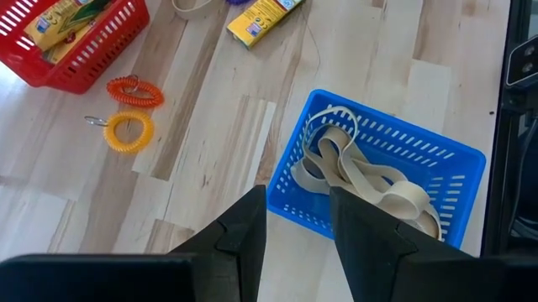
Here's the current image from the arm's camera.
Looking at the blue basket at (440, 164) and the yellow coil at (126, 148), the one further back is the yellow coil.
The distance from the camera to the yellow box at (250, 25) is 30.4 cm.
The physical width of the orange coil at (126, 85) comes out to 3.1 cm.
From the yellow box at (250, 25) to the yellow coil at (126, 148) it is 19.2 cm.
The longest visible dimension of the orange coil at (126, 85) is 6.5 cm.
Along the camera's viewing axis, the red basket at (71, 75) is 28.3 cm out.
